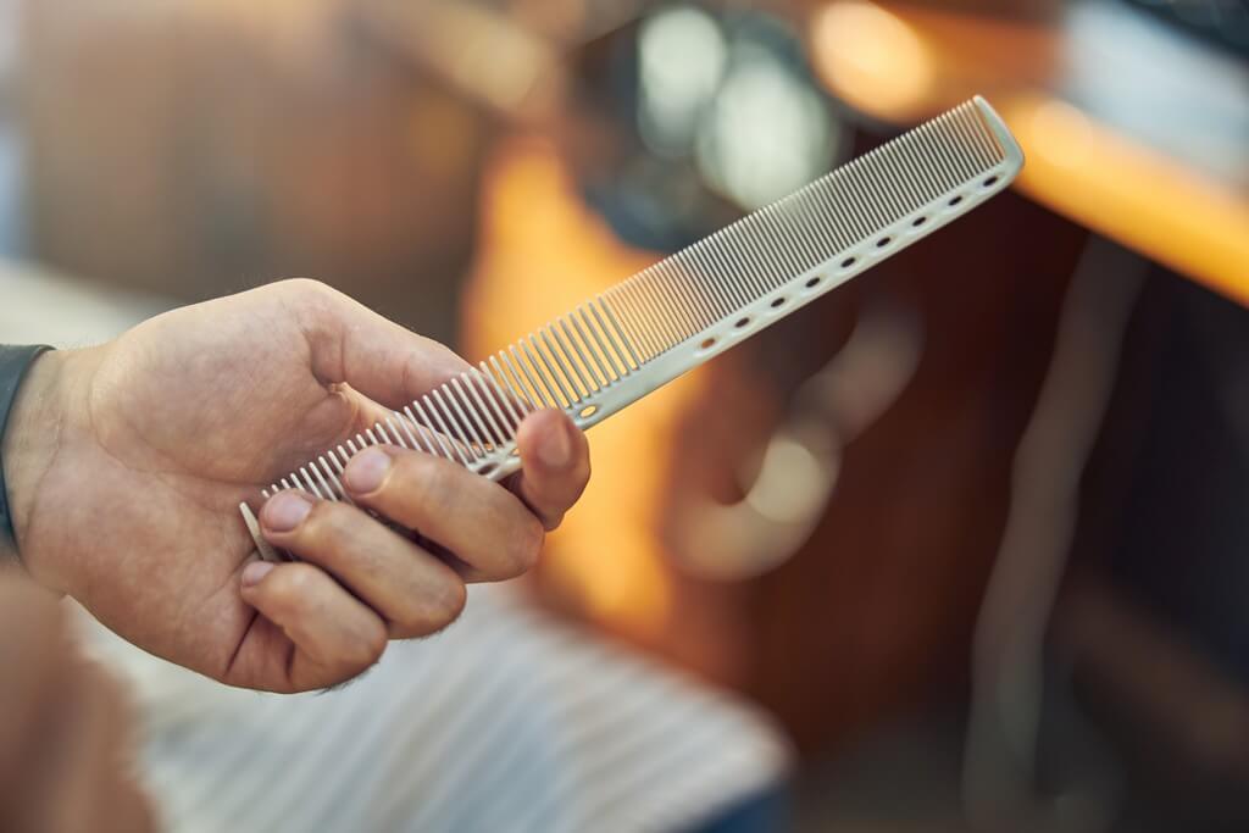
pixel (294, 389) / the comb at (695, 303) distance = 8.7 centimeters.
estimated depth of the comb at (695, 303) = 40.4 centimeters.
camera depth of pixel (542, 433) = 39.3 centimeters.
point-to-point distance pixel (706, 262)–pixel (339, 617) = 10.8 centimeters.
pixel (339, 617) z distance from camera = 40.4 centimeters.
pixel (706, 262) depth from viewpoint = 40.8 centimeters.
